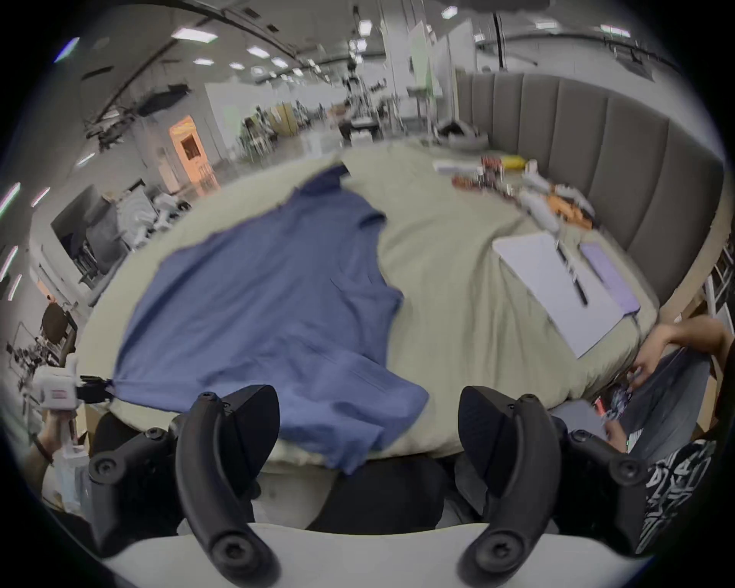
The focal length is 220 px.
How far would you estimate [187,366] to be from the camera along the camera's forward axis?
9.12 inches

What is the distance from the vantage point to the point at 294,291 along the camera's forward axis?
297mm

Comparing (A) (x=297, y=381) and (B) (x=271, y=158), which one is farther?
(B) (x=271, y=158)

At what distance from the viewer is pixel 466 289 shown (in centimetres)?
25.6

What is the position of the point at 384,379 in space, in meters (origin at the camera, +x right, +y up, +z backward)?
(0.016, -0.083, -0.200)

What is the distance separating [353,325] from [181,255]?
575 mm

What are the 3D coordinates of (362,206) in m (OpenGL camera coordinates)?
(-0.010, 0.182, -0.426)

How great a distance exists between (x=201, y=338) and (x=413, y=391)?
304mm

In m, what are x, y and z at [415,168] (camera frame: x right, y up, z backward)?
(0.140, 0.366, -0.555)

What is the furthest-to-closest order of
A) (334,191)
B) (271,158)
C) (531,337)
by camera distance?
1. (271,158)
2. (334,191)
3. (531,337)

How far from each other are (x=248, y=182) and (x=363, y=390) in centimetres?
101.0

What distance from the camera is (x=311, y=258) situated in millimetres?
339

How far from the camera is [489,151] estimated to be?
1.990ft

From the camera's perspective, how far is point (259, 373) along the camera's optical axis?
0.721 ft

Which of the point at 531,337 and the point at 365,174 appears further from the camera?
the point at 365,174

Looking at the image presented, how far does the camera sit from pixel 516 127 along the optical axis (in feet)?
1.507

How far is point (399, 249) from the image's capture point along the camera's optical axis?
0.325 metres

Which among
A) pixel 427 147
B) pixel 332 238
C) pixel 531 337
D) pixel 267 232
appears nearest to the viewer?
pixel 531 337

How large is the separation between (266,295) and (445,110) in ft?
13.441

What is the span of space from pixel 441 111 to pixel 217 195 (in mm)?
3937

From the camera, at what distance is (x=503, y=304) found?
0.759 feet

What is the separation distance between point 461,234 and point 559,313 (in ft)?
0.644

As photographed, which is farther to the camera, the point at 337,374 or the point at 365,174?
the point at 365,174
